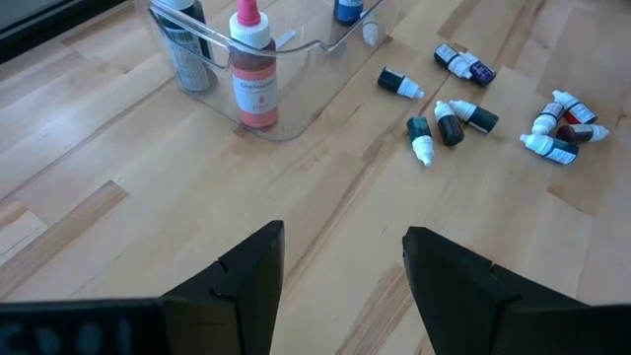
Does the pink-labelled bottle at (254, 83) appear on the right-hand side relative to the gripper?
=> No
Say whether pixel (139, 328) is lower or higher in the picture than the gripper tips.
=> Lower
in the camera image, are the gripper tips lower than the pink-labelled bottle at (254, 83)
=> Yes
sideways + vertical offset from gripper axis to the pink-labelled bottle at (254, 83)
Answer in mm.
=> 59 millimeters to the left and 42 millimeters up
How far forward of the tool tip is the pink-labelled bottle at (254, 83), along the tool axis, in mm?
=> 156 millimeters
